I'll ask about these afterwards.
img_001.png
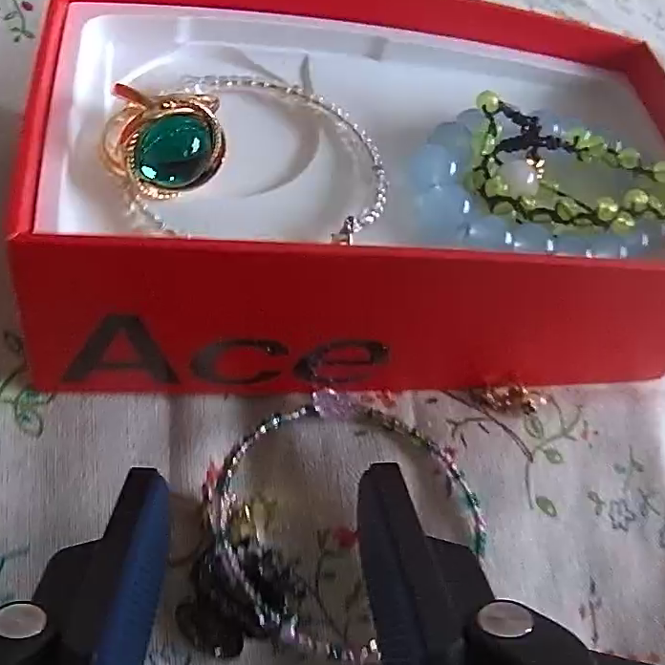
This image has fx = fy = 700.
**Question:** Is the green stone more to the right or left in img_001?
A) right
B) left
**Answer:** B) left

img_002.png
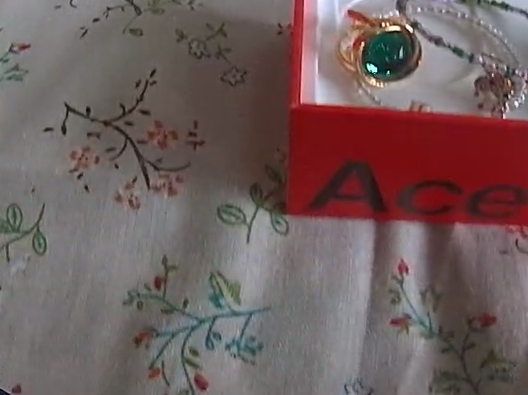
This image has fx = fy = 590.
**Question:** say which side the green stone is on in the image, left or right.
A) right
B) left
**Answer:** A) right

